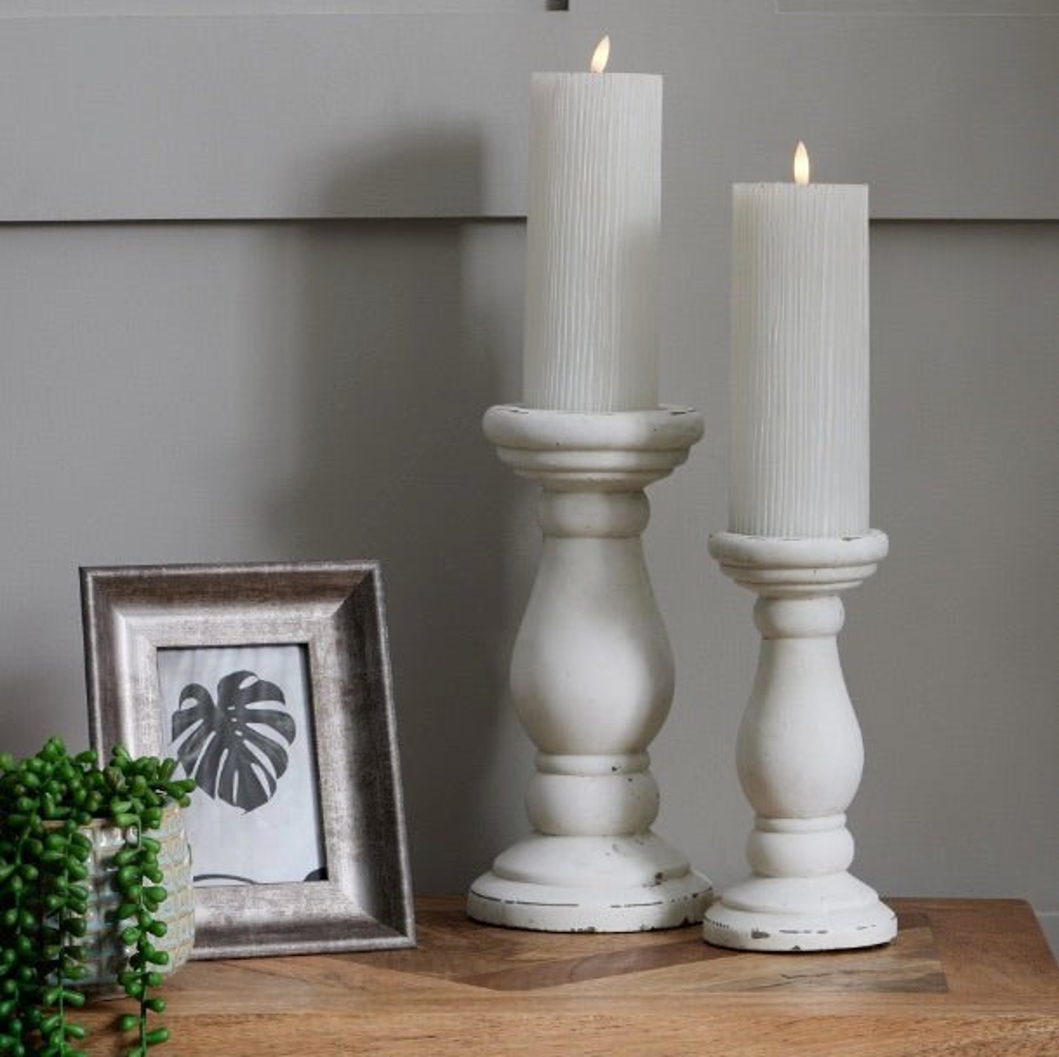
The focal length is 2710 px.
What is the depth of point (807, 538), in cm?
165.4
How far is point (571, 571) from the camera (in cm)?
174.0
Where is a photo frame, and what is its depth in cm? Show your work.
Pixel: (263, 743)
Edge pixels: (186, 565), (357, 948)
Size in pixels = √((357 − 186)² + (948 − 565)²) = 419 px
Real size ≈ 26.7 cm
Depth = focal length × real size / size in pixels = 2710 × 26.7 / 419 = 172.7 cm
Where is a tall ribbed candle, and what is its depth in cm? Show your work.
Pixel: (799, 358)
Edge pixels: (795, 185), (799, 536)
Size in pixels = √((799 − 795)² + (536 − 185)²) = 351 px
Real size ≈ 21.5 cm
Depth = focal length × real size / size in pixels = 2710 × 21.5 / 351 = 166.0 cm
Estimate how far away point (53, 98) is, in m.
1.86
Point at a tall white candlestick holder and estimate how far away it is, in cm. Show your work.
Pixel: (593, 682)
Edge pixels: (588, 927), (593, 416)
Size in pixels = √((593 − 588)² + (927 − 416)²) = 511 px
Real size ≈ 32.7 cm
Depth = focal length × real size / size in pixels = 2710 × 32.7 / 511 = 173.4 cm
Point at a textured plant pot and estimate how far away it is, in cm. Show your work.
Pixel: (110, 899)
Edge pixels: (105, 997), (169, 805)
Size in pixels = √((169 − 105)² + (997 − 805)²) = 202 px
Real size ≈ 11.8 cm
Depth = focal length × real size / size in pixels = 2710 × 11.8 / 202 = 158.3 cm
